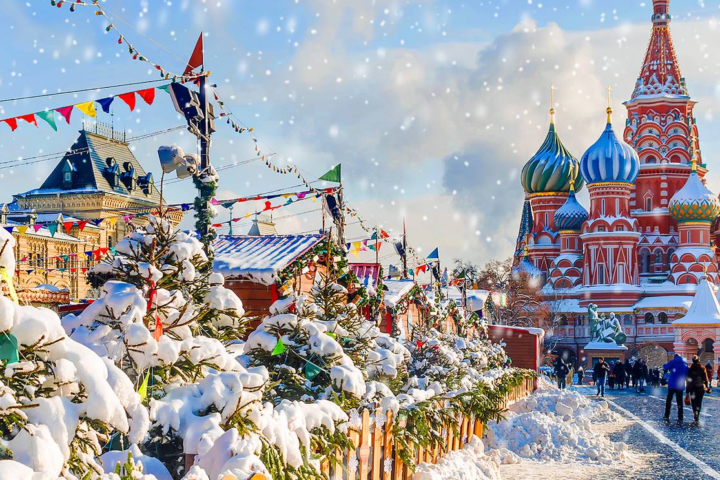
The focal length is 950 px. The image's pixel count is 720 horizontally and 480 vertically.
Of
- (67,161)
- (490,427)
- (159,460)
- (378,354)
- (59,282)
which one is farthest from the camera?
(67,161)

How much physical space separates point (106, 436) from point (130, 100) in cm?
931

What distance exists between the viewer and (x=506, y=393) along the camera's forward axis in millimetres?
21873

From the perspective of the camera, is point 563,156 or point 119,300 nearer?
point 119,300

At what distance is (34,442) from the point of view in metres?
3.37

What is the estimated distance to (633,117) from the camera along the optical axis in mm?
75396

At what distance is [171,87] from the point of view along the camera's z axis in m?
12.4

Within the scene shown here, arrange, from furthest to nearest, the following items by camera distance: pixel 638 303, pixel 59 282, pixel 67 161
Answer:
pixel 638 303
pixel 67 161
pixel 59 282

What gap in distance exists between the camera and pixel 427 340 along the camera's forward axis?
17690mm

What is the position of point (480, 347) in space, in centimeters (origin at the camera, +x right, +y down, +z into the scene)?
(318, 288, 2562)

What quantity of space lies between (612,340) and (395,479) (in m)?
61.5

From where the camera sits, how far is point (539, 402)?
78.8 feet

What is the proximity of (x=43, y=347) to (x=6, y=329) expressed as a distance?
188 mm

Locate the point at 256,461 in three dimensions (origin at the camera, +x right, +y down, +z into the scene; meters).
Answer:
(-0.54, 1.16, 4.92)

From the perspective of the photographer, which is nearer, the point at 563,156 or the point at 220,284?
the point at 220,284

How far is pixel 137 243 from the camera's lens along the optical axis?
6.15m

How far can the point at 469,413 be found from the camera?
46.5ft

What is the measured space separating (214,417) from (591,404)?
64.2ft

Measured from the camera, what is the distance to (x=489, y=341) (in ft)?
119

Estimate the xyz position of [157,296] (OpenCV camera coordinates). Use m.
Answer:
(-1.29, 0.36, 5.99)

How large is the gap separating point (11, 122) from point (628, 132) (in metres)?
67.1

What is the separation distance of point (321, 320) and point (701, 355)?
192 ft

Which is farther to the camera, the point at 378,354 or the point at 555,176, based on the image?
the point at 555,176
